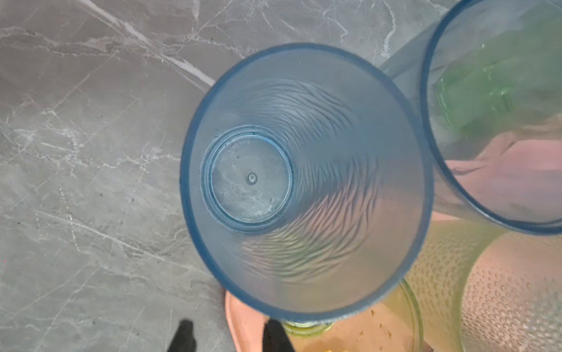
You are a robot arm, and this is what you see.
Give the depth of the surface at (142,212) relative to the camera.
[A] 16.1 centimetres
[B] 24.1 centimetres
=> [B] 24.1 centimetres
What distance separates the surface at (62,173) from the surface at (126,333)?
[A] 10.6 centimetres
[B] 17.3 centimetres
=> [A] 10.6 centimetres
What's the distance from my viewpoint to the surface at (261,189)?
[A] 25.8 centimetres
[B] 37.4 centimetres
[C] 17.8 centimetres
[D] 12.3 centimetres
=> [A] 25.8 centimetres
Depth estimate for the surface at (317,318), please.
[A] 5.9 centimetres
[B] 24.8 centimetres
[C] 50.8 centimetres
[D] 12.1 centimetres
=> [D] 12.1 centimetres
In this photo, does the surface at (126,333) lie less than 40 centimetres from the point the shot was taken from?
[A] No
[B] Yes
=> [B] Yes
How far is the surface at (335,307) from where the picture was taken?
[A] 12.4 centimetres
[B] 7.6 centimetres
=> [A] 12.4 centimetres
